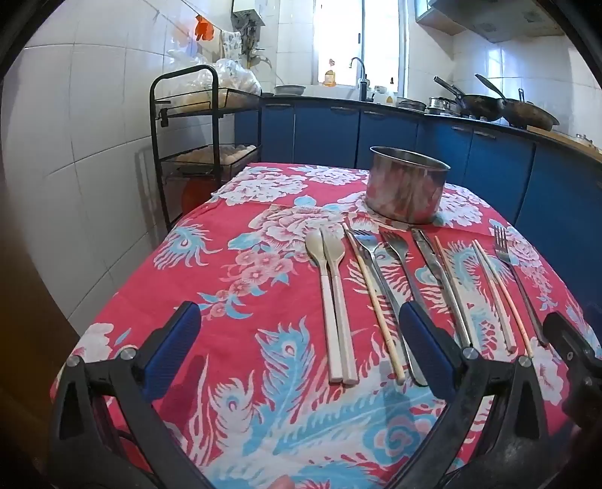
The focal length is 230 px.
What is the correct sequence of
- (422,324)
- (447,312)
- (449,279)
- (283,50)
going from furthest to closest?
(283,50) > (449,279) > (447,312) > (422,324)

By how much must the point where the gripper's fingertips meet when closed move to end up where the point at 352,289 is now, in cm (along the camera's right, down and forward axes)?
(4.4, 0.4, 4.6)

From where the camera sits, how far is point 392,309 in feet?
0.515

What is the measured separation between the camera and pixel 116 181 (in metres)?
0.468

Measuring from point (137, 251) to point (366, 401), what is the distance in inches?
28.70

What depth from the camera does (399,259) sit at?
0.212 meters

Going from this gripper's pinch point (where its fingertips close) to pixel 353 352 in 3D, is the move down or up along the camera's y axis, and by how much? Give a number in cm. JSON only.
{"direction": "down", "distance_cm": 3.4}

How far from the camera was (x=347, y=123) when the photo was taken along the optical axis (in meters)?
1.212

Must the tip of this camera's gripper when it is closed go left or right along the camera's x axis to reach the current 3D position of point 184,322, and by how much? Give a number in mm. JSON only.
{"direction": "left", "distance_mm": 50}

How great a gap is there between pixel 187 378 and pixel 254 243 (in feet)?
0.482

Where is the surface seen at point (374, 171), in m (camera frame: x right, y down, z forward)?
(0.104, -0.092, 0.287)

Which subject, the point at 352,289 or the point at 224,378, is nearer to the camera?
the point at 224,378

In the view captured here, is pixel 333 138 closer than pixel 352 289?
No

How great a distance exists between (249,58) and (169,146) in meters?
1.149

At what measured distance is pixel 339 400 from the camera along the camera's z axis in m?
0.100

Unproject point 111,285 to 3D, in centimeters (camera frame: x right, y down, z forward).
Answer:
(-51.5, 12.7, 47.8)

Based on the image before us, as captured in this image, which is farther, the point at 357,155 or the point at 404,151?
the point at 357,155

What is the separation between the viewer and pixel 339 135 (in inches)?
49.38

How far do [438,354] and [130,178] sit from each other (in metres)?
0.738

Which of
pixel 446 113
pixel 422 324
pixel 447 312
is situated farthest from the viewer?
pixel 446 113

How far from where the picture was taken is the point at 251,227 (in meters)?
0.257

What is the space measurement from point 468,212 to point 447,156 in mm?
839

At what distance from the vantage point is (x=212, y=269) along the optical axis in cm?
19.1

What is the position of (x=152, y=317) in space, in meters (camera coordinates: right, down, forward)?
(-0.106, 0.057, 0.138)

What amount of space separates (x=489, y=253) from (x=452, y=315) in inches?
6.13

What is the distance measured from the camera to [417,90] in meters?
1.448

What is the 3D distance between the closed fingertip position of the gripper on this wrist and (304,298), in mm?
38
